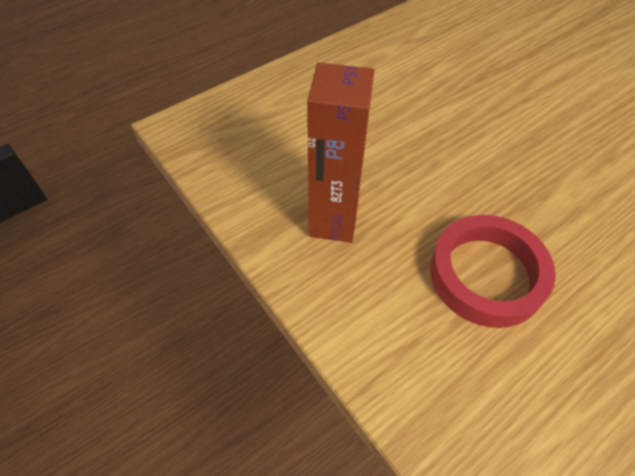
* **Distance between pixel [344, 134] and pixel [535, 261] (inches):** 8
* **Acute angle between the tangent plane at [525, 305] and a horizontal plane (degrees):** 0
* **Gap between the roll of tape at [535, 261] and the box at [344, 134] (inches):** 3
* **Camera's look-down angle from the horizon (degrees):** 56
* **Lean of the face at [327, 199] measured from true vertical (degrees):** 0
